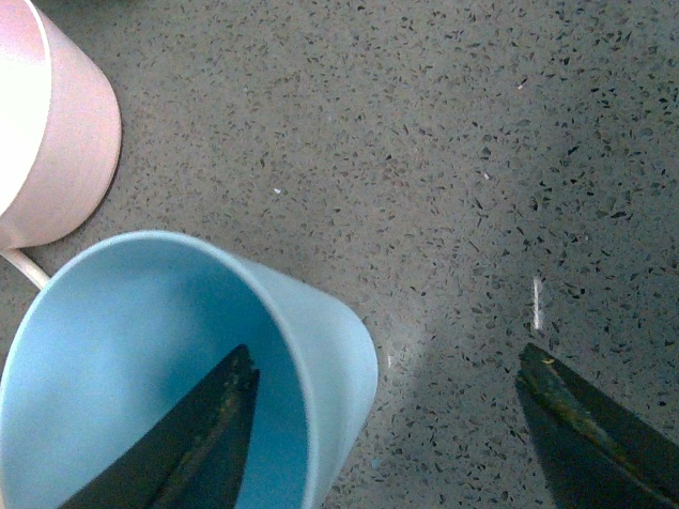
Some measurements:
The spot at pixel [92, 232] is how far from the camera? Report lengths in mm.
206 millimetres
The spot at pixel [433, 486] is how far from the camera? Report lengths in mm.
145 millimetres
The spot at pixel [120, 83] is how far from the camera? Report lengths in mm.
210 millimetres
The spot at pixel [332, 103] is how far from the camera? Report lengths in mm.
172 millimetres
